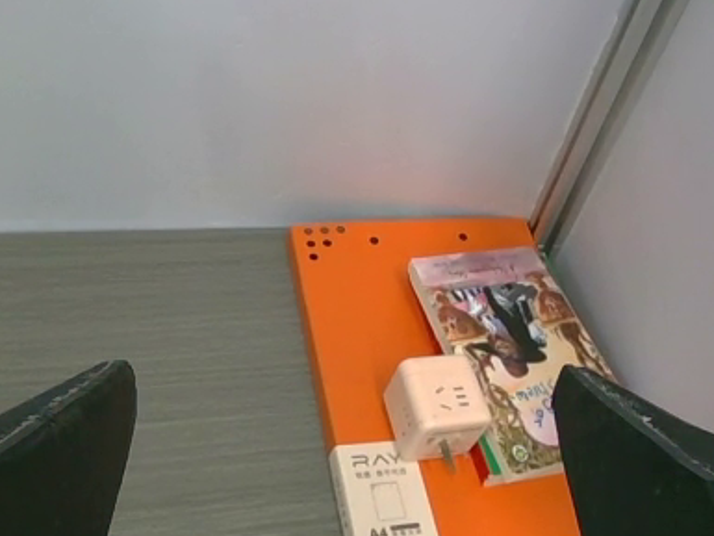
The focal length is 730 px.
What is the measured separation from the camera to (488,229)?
0.70 metres

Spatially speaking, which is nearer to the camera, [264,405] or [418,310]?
[264,405]

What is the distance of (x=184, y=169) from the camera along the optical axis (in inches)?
24.50

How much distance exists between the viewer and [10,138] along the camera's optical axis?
57.7 centimetres

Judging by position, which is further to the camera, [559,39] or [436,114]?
[436,114]

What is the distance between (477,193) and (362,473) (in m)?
0.30

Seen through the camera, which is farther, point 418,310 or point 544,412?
point 418,310

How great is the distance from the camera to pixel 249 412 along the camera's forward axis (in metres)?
0.56

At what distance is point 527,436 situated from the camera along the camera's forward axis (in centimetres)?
52.8

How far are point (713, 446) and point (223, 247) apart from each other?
1.937ft

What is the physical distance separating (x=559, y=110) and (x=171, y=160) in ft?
1.08

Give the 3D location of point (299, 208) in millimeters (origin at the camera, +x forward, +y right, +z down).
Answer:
(673, -53, -54)

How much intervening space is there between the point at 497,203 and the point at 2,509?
25.09 inches

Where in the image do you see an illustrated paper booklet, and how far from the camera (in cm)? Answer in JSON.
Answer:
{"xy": [510, 353], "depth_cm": 57.4}

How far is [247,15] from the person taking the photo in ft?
1.72

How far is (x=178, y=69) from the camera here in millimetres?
549

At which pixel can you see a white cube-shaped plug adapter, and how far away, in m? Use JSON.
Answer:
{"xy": [436, 408], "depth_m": 0.496}

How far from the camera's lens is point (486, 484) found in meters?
0.52

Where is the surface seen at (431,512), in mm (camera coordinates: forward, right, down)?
(503, 52, 172)
